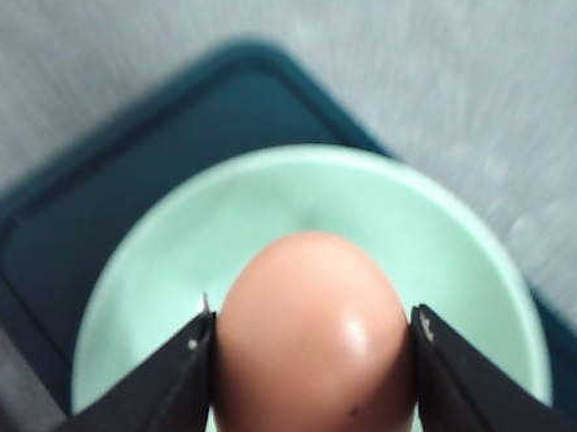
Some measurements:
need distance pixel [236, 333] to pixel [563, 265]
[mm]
approx 188 mm
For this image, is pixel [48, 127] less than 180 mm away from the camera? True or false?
False
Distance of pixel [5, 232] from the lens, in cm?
About 24.9 cm.
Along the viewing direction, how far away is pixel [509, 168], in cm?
The camera is 26.4 cm from pixel [509, 168].
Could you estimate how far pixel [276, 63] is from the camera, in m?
Approximately 0.272 m.
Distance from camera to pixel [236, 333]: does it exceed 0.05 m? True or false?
True
